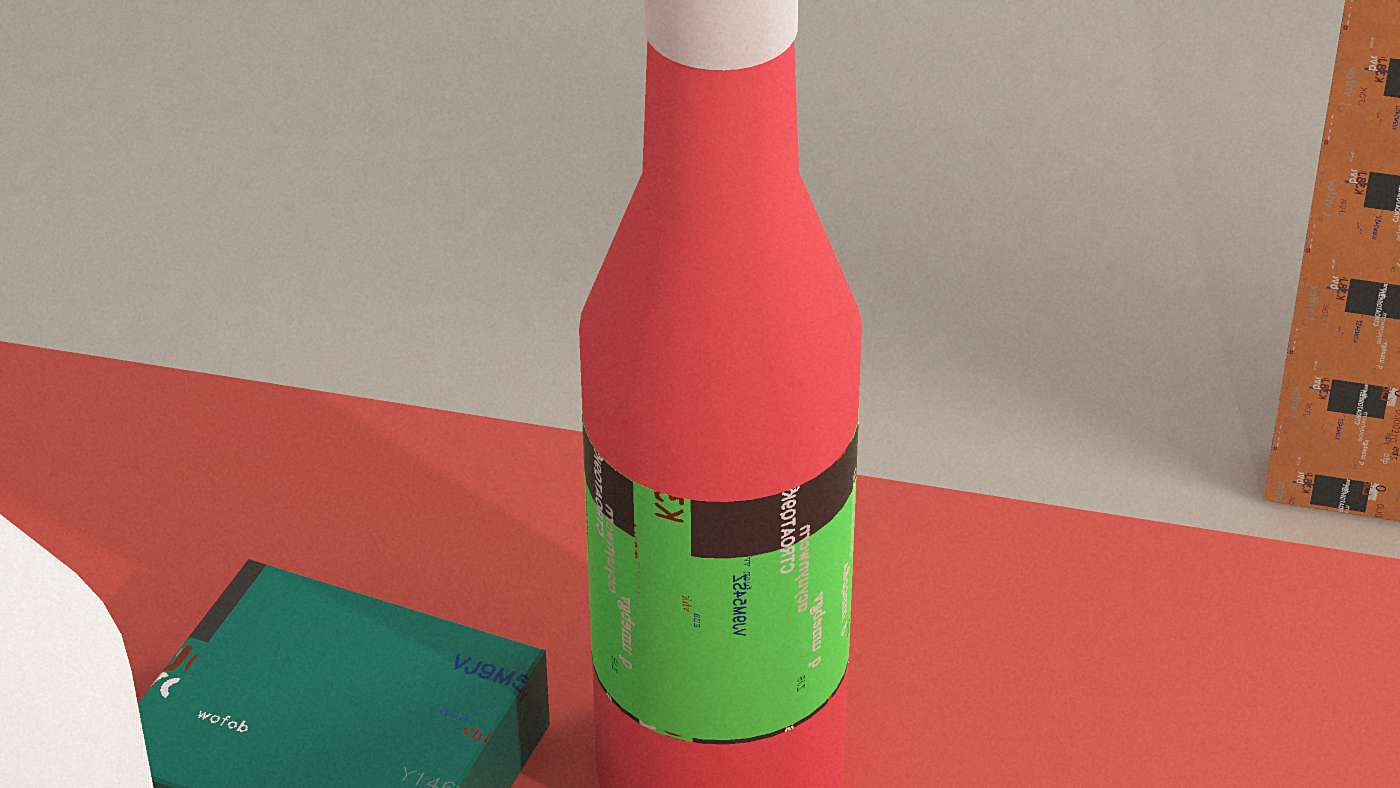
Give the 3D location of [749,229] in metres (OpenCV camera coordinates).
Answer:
(0.010, -0.033, 0.591)

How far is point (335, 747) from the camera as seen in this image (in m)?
0.69

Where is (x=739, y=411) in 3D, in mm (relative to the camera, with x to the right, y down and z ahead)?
(8, 4, 605)

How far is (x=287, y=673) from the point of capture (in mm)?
703

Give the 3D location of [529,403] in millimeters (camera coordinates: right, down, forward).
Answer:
(-123, 7, 2135)

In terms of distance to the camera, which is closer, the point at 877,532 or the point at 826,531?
the point at 826,531

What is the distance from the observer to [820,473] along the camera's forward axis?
62.7 centimetres

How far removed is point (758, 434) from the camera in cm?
60.9

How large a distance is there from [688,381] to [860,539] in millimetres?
184

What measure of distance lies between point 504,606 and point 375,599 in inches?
1.87

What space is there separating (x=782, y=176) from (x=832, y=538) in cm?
9.3

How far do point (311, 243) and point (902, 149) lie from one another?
475 mm

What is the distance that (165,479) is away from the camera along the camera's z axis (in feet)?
2.61

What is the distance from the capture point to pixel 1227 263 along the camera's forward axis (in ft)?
7.39

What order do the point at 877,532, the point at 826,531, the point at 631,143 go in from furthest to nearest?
the point at 631,143, the point at 877,532, the point at 826,531

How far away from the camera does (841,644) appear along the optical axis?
26.54 inches

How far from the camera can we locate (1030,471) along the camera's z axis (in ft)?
6.82

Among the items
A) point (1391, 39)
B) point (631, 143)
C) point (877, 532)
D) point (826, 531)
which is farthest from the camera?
point (631, 143)

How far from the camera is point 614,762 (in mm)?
693

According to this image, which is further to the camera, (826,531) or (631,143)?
(631,143)

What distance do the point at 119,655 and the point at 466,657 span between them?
0.29 m

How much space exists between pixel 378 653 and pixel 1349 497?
1.42m
